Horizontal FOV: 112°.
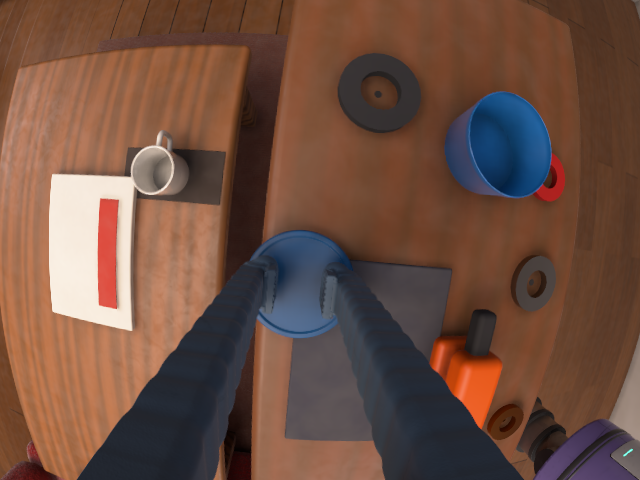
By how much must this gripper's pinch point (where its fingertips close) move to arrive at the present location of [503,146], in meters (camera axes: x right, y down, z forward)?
(0.227, -0.148, 0.022)

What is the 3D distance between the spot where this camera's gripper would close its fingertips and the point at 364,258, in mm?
72

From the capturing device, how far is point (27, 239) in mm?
610

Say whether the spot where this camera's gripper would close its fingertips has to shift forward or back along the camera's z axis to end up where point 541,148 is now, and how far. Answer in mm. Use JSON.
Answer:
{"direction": "back", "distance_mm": 24}

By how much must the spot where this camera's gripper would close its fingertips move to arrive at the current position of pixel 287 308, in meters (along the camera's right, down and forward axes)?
(-0.013, 0.025, 0.017)

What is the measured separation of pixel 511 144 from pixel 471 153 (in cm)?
11.3

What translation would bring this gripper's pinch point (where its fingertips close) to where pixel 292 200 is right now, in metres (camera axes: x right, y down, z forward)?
(-0.007, -0.080, 0.014)

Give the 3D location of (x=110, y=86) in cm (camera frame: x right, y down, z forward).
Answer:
(-48.4, -35.5, 59.4)

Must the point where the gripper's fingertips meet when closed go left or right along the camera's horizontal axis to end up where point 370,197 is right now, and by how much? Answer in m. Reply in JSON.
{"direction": "right", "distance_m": 0.069}

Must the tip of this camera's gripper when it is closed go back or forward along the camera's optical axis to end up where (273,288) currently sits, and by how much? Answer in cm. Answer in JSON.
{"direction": "back", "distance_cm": 3.5}

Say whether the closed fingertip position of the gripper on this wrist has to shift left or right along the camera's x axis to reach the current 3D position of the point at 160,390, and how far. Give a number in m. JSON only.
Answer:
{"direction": "left", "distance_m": 0.026}

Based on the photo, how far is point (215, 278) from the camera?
0.66 m

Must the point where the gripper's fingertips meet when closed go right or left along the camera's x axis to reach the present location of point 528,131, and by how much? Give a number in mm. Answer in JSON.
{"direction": "right", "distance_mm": 239}

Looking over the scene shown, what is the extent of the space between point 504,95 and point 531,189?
95 mm

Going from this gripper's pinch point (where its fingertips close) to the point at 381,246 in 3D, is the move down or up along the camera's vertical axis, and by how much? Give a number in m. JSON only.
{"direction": "up", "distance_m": 0.036}

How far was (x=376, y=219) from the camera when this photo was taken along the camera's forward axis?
0.32 m

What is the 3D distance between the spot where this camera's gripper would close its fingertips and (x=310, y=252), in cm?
3.5

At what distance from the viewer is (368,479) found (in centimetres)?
35.4

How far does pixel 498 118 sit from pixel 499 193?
4.29 inches

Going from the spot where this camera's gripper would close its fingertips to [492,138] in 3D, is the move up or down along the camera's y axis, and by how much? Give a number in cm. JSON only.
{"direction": "up", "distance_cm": 15.5}
